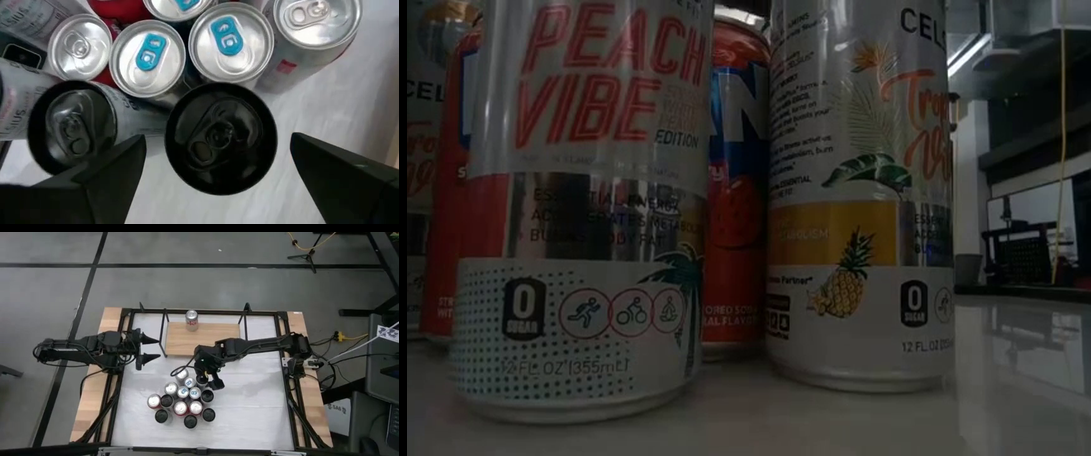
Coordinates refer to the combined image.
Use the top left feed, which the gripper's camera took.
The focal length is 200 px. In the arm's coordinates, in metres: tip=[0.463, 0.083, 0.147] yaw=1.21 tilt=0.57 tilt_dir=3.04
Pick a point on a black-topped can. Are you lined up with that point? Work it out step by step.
Black-topped can: pixel (221, 138)
Spot straight below the gripper: (218, 146)
Error right in the picture ≈ 0.001 m
Error up in the picture ≈ 0.005 m
Picture right, in the arm's axes = (cos(yaw), sin(yaw)) = (cos(1.21), sin(1.21)) = (0.353, 0.936)
Picture up, in the arm's axes = (-sin(yaw), cos(yaw)) = (-0.936, 0.353)
Move = error right × picture right + error up × picture up = 0.001 × (0.353, 0.936) + 0.005 × (-0.936, 0.353) = (-0.004, 0.003) m
Target = tip + move = (0.463, 0.083) + (-0.004, 0.003) = (0.459, 0.086) m
Distance to move = √((-0.004)² + 0.003²) = 0.005 m
Lined up (within 0.02 m)? 0.005 < 0.02, so yes
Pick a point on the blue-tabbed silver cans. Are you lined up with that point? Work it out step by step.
Blue-tabbed silver cans: pixel (230, 41)
Spot straight below the gripper: (218, 146)
Error right in the picture ≈ 0.009 m
Error up in the picture ≈ 0.065 m
Picture right, in the arm's axes = (cos(yaw), sin(yaw)) = (cos(1.21), sin(1.21)) = (0.353, 0.936)
Picture up, in the arm's axes = (-sin(yaw), cos(yaw)) = (-0.936, 0.353)
Move = error right × picture right + error up × picture up = 0.009 × (0.353, 0.936) + 0.065 × (-0.936, 0.353) = (-0.058, 0.031) m
Target = tip + move = (0.463, 0.083) + (-0.058, 0.031) = (0.405, 0.114) m
Distance to move = √((-0.058)² + 0.031²) = 0.066 m
Lined up (within 0.02 m)? 0.066 ≥ 0.02, so no
